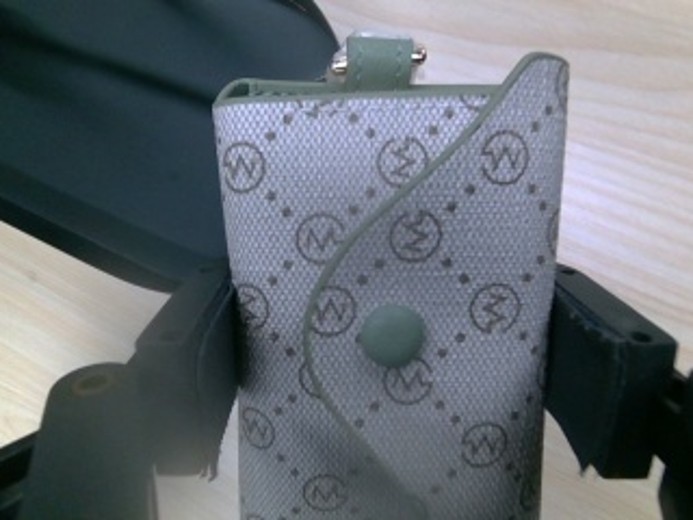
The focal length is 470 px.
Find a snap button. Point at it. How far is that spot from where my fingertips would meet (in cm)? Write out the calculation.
Where the fingertips would meet: at (376, 287), depth ≈ 11.2 cm
Snap button: at (393, 332), depth ≈ 7.7 cm
Ahead = object depth - fingertip depth = 7.7 - 11.2 = -3.5 cm
Right of the fingertips ≈ 0.0 cm
Down from the fingertips ≈ 0.5 cm
Distance = √(ahead² + right² + down²) = √((-3.5)² + 0.0² + 0.5²) = 3.5 cm
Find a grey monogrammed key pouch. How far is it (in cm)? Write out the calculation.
Pixel: (393, 183)
Edges: (234, 281), (551, 281)
Size in pixels = 551 - 234 = 317 px
Real size ≈ 5.3 cm
Depth = focal length · real size / size in pixels = 470 · 5.3 / 317 = 7.9 cm
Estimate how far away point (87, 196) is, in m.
0.245
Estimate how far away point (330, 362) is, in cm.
7.9
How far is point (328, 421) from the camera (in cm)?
8.1
